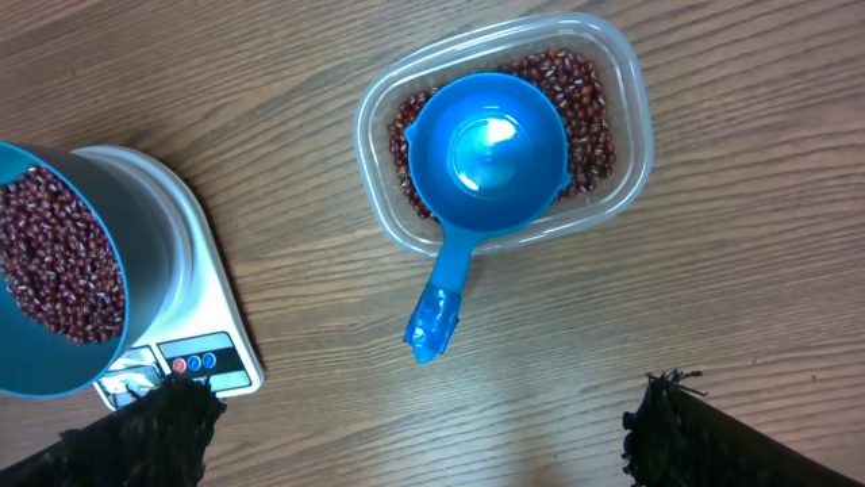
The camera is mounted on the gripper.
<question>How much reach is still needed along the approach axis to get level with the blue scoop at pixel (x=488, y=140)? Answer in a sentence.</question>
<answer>Ignoring sideways offset, the blue scoop at pixel (x=488, y=140) is ahead of the fingertips along the gripper's pointing direction by 0.191 m.</answer>
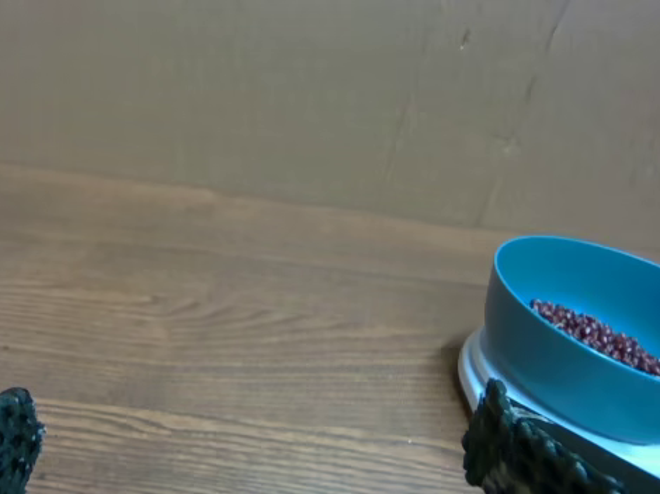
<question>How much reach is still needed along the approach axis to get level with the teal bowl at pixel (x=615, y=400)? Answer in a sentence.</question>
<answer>Ignoring sideways offset, the teal bowl at pixel (x=615, y=400) is ahead of the fingertips along the gripper's pointing direction by 0.118 m.</answer>
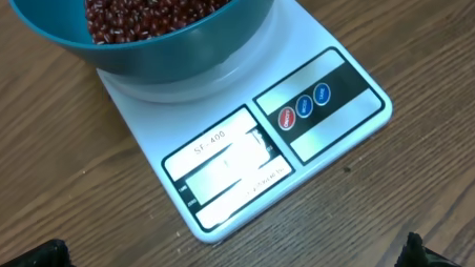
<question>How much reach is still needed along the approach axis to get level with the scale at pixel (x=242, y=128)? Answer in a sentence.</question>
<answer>Ignoring sideways offset, the scale at pixel (x=242, y=128) is ahead of the fingertips along the gripper's pointing direction by 0.133 m.</answer>
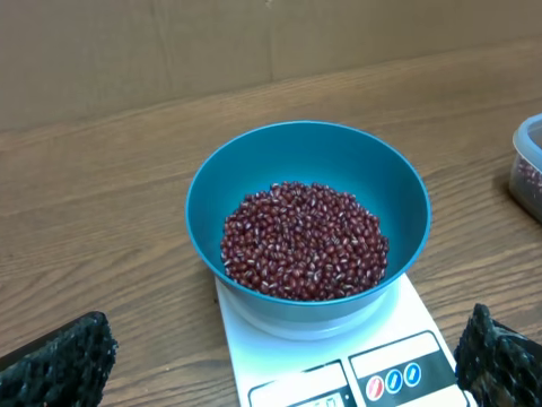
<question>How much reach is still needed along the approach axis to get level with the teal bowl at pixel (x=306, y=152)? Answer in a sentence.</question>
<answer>Ignoring sideways offset, the teal bowl at pixel (x=306, y=152) is ahead of the fingertips along the gripper's pointing direction by 0.239 m.</answer>
